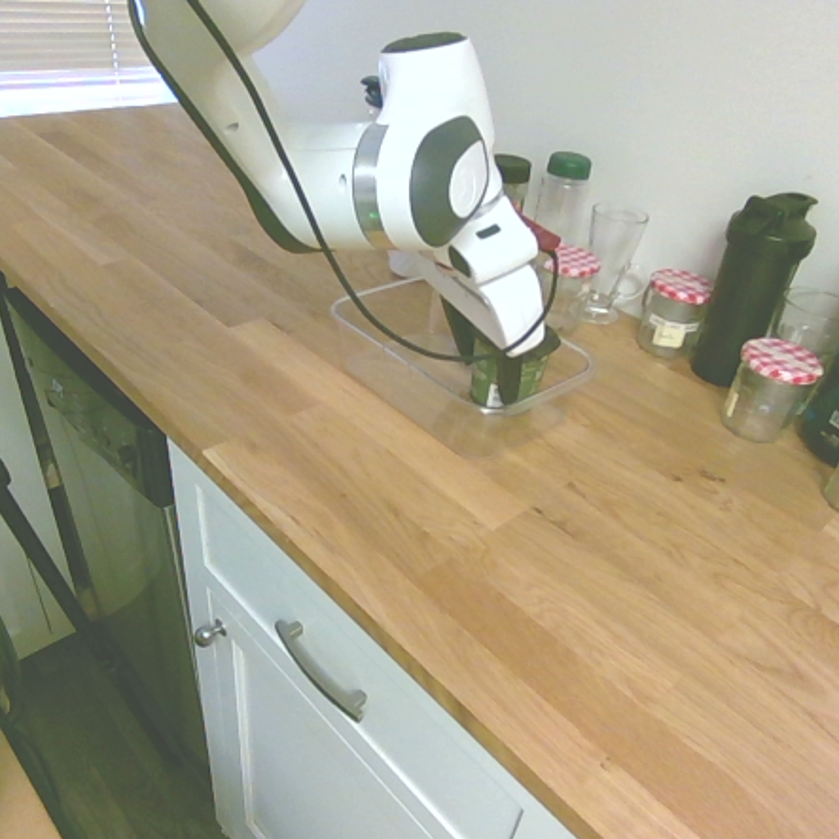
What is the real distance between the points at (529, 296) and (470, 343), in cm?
18.4
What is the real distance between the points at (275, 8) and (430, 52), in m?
0.209
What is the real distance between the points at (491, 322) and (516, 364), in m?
0.075
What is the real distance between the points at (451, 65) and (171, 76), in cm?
21.0
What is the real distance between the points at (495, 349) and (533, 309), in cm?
8.0
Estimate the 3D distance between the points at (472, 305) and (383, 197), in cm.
19.0
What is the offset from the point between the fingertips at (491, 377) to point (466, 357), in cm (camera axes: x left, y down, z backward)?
2.6, -2.6, -2.1
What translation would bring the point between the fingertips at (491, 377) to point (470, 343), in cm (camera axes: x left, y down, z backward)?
2.2, -3.9, -1.2
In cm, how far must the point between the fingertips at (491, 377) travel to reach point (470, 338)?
5.1
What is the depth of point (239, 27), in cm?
37.8
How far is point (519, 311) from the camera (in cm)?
64.5
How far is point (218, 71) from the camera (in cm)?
42.9
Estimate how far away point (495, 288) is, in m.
0.633
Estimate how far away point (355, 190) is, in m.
0.540
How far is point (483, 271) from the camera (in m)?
0.619
